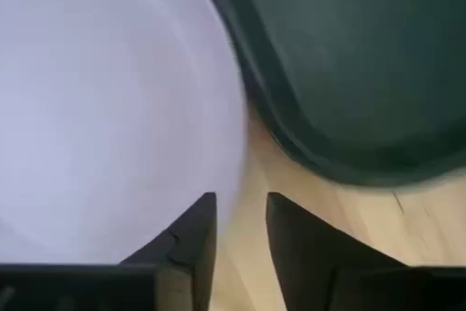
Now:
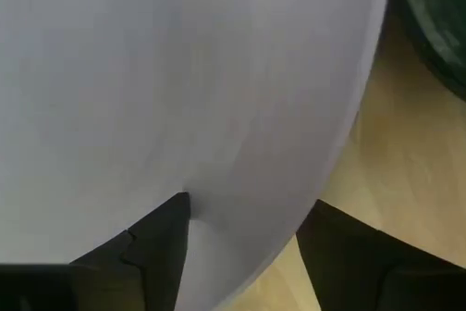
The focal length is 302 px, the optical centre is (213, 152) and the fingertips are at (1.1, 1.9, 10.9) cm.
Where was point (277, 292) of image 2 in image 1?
[236, 286]
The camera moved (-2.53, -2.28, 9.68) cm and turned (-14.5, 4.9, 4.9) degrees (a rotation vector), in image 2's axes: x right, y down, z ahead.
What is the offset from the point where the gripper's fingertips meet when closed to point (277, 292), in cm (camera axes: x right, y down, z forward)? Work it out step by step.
In image 1: (236, 286)
Lens distortion: small
With the camera's turn undone = (236, 286) rotated by (14.5, -4.9, -4.9) degrees = (217, 201)
Disparity in y = 201 − 292 = -91 px
Pixels from centre = 201 − 152 = 49 px
Depth = (focal length × move down − pixels from centre × move ahead) / disparity = (302 × (-2.28) − 49 × 9.68) / (-91) = (-688.56 − 474.32) / (-91) = -1162.88 / (-91) = 12.8 cm
Right of the camera = (x − centre x) × depth / focal length = (277 − 213) × 12.8 / 302 = 2.7 cm
Down from the camera = (y − centre y) × depth / focal length = (292 − 152) × 12.8 / 302 = 5.9 cm
Offset = (right, down, depth) − fingertips = (2.7, 5.9, 12.8) − (1.1, 1.9, 10.9) = (1.6, 4.0, 1.9) cm
Between the fingers? no
